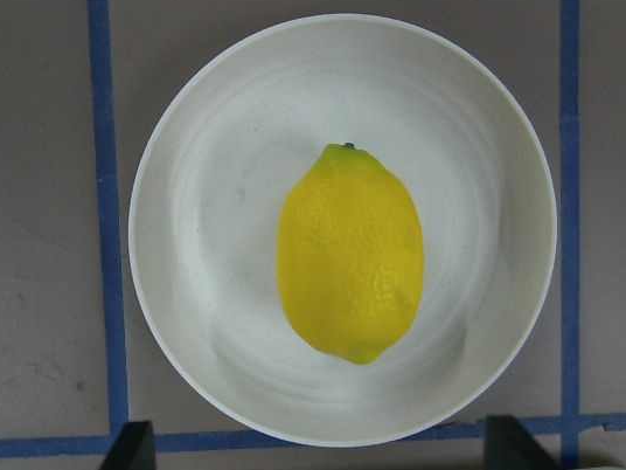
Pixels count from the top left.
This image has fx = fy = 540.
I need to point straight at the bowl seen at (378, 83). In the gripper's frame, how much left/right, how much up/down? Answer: Right 3.7 cm / up 11.8 cm
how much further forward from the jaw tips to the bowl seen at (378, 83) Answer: 11.5 cm
